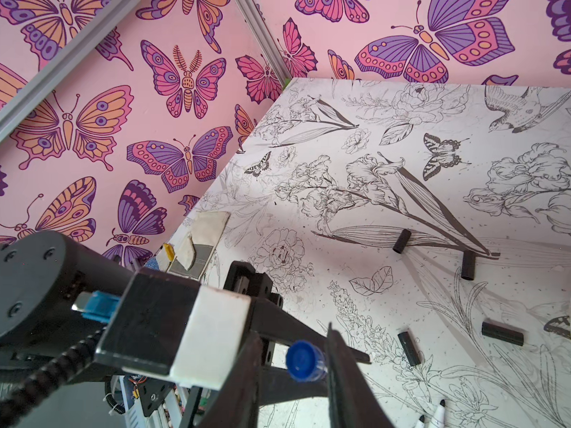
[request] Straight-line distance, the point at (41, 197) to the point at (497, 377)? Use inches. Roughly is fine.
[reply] Looks like 34 inches.
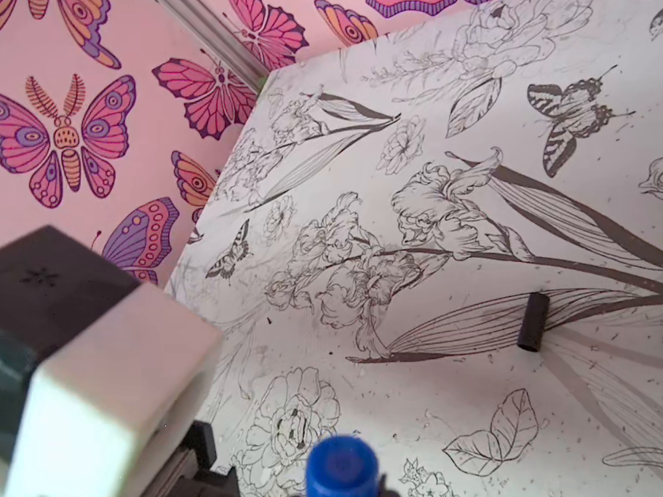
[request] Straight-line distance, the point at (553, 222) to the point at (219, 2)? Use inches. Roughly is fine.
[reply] Looks like 24 inches.
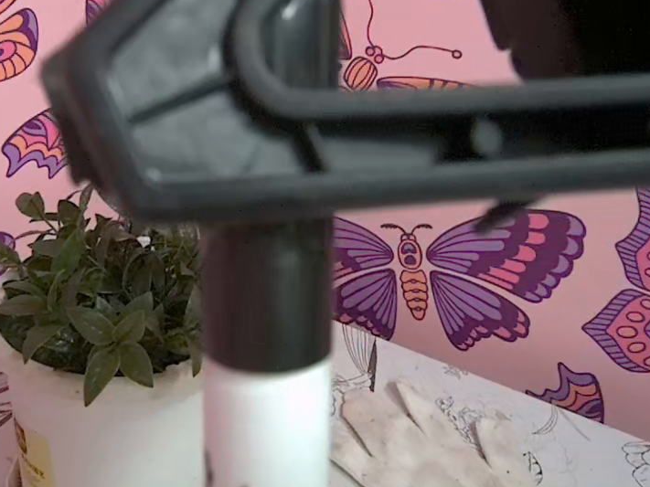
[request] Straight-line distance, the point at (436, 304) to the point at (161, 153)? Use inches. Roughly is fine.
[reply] Looks like 25 inches.
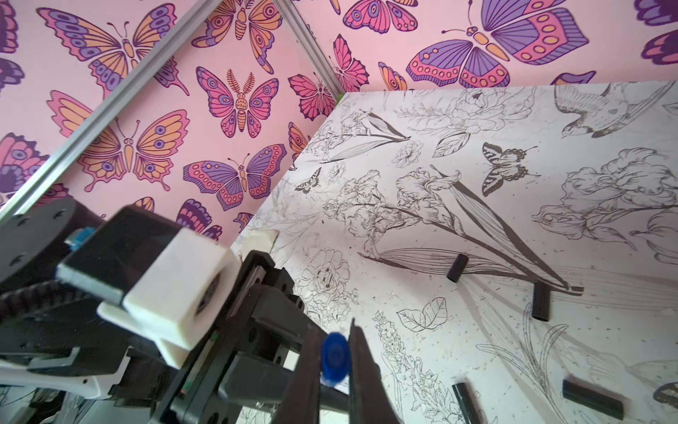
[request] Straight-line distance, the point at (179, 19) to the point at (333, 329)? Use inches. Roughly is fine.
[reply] Looks like 27 inches.
